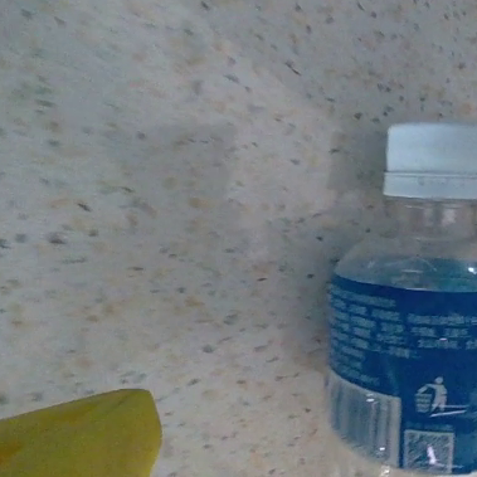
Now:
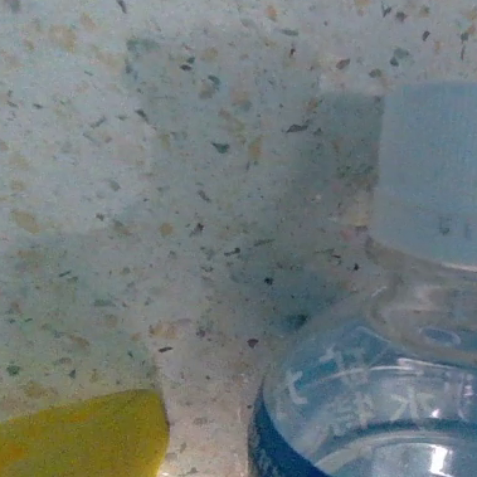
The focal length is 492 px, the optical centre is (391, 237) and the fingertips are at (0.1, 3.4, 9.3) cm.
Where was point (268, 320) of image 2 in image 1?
[319, 262]
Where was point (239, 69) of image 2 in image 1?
[305, 119]
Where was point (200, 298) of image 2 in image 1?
[281, 249]
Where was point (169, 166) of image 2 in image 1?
[267, 172]
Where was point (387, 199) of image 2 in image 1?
[392, 175]
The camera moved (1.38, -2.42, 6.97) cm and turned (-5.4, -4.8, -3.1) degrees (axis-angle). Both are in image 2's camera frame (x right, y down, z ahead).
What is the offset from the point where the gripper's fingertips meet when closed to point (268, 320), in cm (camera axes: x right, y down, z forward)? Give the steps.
Match in image 1: (319, 262)
Lens distortion: small
Without the rotation = (319, 262) rotated by (5.4, 4.8, 3.1) degrees = (361, 213)
Shift in y = 213 − 320 = -107 px
Pixels from centre = 213 − 237 = -24 px
Depth = (focal length × move down − pixels from centre × move ahead) ÷ shift = (492 × (-2.42) − (-24) × 6.97) ÷ (-107) = (-1190.64 − (-167.28)) ÷ (-107) = -1023.36 ÷ (-107) = 9.6 cm
Right of the camera = (x − centre x) × depth ÷ focal length = (268 − 391) × 9.6 ÷ 492 = -2.4 cm
Down from the camera = (y − centre y) × depth ÷ focal length = (320 − 237) × 9.6 ÷ 492 = 1.6 cm
From the fingertips = (right, down, depth) − fingertips = (-2.4, 1.6, 9.6) − (0.1, 3.4, 9.3) = (-2.5, -1.8, 0.3) cm
Is that point where the fingertips would close? maybe
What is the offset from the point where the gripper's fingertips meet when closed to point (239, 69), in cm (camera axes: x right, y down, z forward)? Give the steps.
Match in image 1: (305, 119)
Lens distortion: small
Without the rotation = (305, 119) rotated by (5.4, 4.8, 3.1) degrees = (353, 67)
Shift in x = 353 − 239 = 114 px
Pixels from centre = 353 − 391 = -38 px
Depth = (focal length × move right − pixels from centre × move ahead) ÷ shift = (492 × 1.38 − (-38) × 6.97) ÷ 114 = (678.96 − (-264.86)) ÷ 114 = 943.82 ÷ 114 = 8.3 cm
Right of the camera = (x − centre x) × depth ÷ focal length = (239 − 391) × 8.3 ÷ 492 = -2.6 cm
Down from the camera = (y − centre y) × depth ÷ focal length = (69 − 237) × 8.3 ÷ 492 = -2.8 cm
From the fingertips = (right, down, depth) − fingertips = (-2.6, -2.8, 8.3) − (0.1, 3.4, 9.3) = (-2.7, -6.2, -1.0) cm
Is that point where the fingertips would close? no
